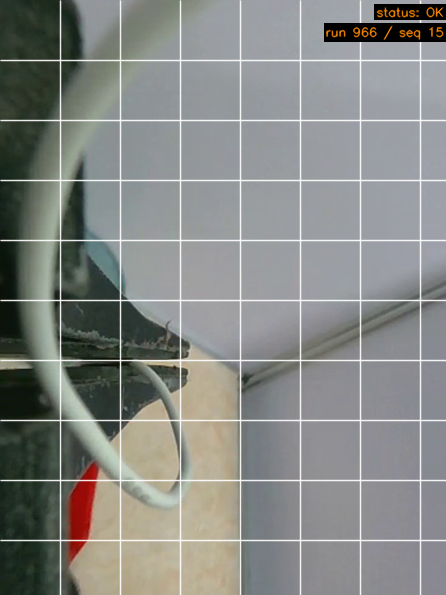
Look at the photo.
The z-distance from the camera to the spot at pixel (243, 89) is 72.6 cm.
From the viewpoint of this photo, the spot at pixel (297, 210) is 86.8 cm away.
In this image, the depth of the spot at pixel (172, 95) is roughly 73.3 cm.
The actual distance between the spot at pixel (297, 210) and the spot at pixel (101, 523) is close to 56.0 cm.
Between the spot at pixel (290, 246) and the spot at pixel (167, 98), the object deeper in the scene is the spot at pixel (290, 246).
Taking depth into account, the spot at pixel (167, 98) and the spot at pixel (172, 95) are 0.9 cm apart.
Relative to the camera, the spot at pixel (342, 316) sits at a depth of 106.4 cm.
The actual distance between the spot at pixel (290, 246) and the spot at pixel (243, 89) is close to 28.5 cm.
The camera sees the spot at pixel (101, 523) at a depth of 72.4 cm.
